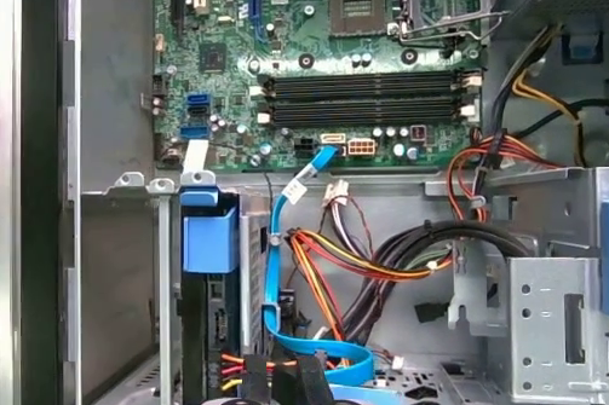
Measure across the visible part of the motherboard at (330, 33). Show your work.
Real span ≈ 24.2 cm
Endpoints: (155, 33), (484, 33)
Span in the image = 484 − 155 = 329 px
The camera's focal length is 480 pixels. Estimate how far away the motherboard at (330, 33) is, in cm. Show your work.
Distance from the camera = focal length × real span / span in the image = 480 × 24.2 / 329 = 35.3 cm
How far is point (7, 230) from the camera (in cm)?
41.7
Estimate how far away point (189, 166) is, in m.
0.307
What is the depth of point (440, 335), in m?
0.354
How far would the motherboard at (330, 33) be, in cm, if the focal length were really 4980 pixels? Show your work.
Distance from the camera = focal length × real span / span in the image = 4980 × 24.2 / 329 = 366.3 cm
